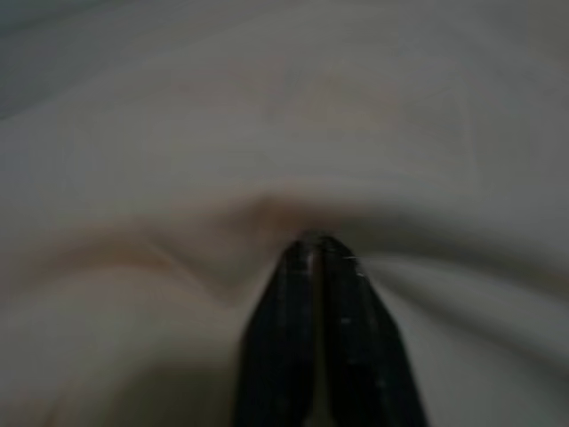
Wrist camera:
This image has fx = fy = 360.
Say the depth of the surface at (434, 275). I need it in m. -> Estimated at 0.100 m.
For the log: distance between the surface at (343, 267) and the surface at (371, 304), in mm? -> Straight line: 12 mm.
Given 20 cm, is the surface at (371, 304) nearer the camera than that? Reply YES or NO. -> YES
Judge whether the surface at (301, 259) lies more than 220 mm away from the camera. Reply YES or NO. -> NO
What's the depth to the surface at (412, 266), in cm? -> Somewhere near 10.0 cm.
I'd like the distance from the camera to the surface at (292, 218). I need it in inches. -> 3.8 in from the camera.
